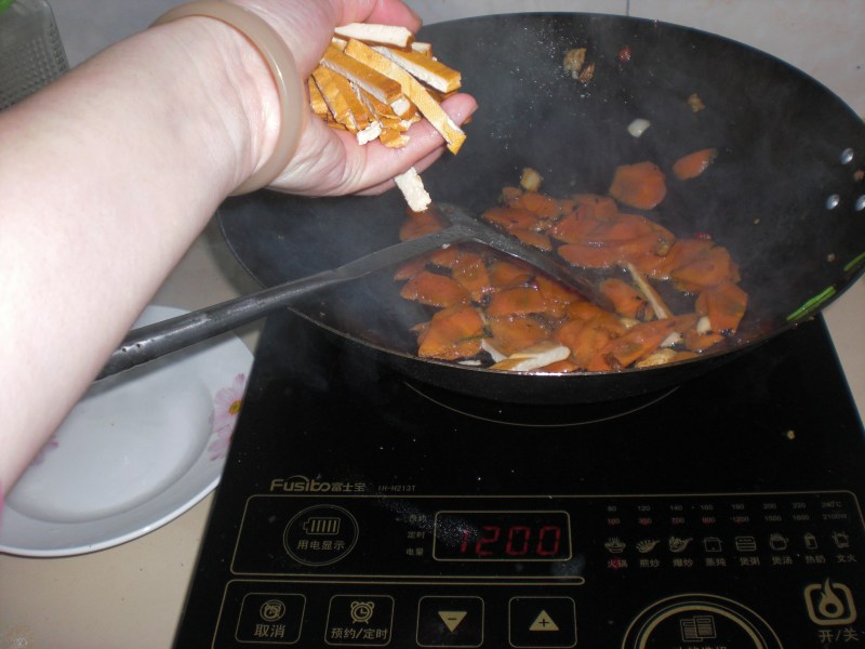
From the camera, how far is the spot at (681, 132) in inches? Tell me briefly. Its depth is about 26.6 inches.
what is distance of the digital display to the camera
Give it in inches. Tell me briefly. 19.4 inches.
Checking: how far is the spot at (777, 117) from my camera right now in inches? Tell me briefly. Maybe 24.3 inches.
